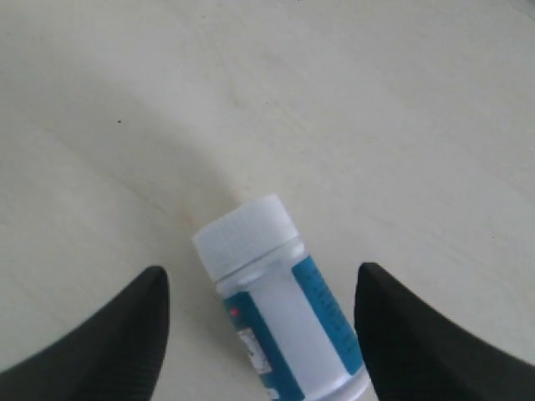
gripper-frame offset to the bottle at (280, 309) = 5 millimeters to the right; 8 millimeters down; 3 millimeters forward
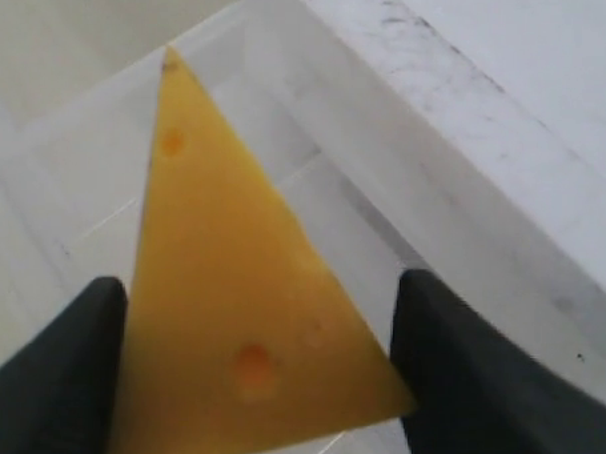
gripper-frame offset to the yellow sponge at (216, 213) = 7 millimeters to the left; 19 millimeters up; 6 millimeters forward
